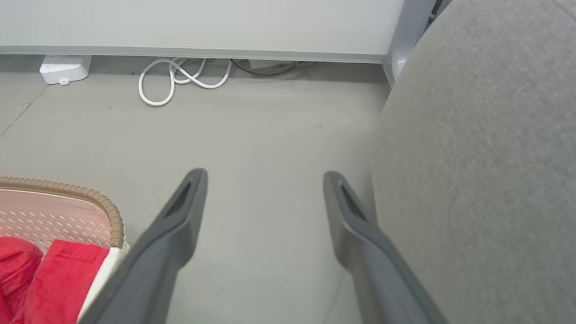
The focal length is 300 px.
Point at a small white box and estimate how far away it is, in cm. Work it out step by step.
Pixel: (65, 67)
Opposite edges: (39, 70), (88, 70)
Size in the image = 88 - 39 = 49 px
True size ≈ 10.3 cm
Distance from the camera = focal length · true size / size in the image = 300 · 10.3 / 49 = 63.1 cm
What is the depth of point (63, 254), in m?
0.333
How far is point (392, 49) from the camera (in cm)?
54.7
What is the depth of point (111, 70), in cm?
67.7
